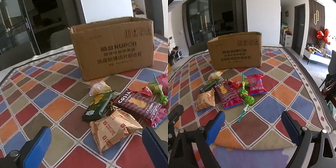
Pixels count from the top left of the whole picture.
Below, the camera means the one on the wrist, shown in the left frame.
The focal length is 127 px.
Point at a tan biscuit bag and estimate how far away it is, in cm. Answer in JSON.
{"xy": [113, 131], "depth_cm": 19.3}
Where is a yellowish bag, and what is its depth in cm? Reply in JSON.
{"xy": [100, 87], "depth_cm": 29.5}
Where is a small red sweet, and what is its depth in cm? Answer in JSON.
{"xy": [146, 90], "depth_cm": 26.4}
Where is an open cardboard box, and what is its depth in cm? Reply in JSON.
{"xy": [112, 47], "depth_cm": 32.1}
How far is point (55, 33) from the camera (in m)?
0.775
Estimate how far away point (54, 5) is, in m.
2.719
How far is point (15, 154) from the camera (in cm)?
6.5
